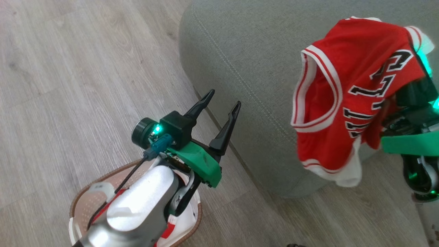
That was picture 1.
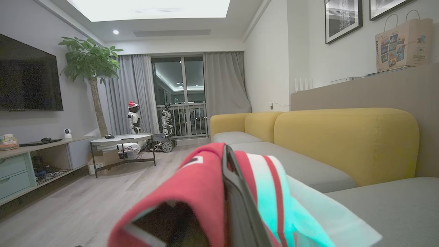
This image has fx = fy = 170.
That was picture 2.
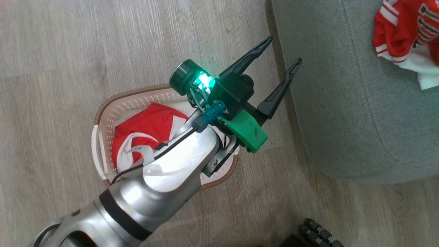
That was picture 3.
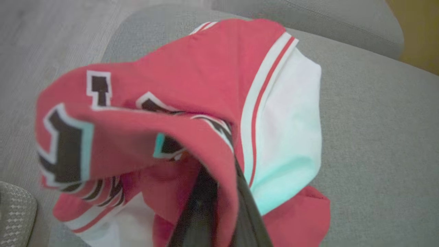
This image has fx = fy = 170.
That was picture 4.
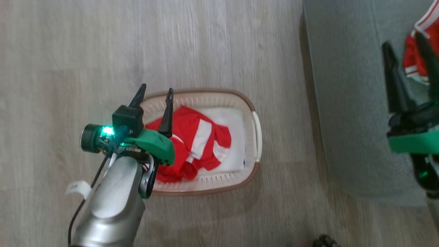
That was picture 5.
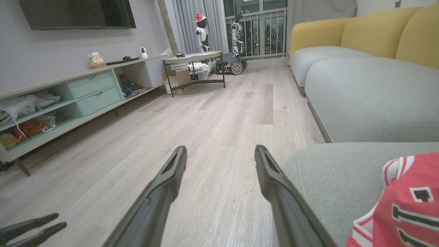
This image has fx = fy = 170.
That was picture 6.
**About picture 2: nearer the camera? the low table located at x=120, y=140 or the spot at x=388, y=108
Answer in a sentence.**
The spot at x=388, y=108 is nearer the lens.

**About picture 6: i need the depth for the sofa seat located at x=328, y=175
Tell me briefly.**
Approximately 0.31 metres.

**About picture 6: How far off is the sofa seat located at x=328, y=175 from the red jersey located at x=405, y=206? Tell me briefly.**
Best guess: 0.19 metres.

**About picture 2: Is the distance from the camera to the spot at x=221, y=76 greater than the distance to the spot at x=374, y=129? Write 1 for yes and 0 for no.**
1

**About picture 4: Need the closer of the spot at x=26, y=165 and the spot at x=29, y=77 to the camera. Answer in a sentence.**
The spot at x=26, y=165 is the nearer one.

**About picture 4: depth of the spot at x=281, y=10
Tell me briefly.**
Depth: 0.48 metres.

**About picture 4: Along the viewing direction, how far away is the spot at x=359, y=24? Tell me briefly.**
Estimated at 0.62 metres.

